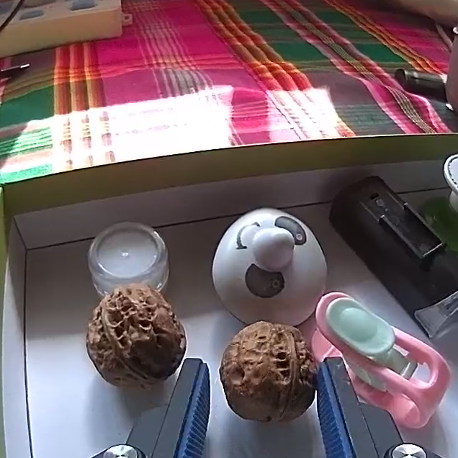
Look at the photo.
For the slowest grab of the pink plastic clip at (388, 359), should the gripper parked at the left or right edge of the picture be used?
left

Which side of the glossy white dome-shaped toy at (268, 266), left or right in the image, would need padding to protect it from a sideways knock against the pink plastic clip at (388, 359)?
right

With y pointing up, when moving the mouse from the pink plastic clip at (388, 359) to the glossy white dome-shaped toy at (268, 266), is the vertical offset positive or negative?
positive

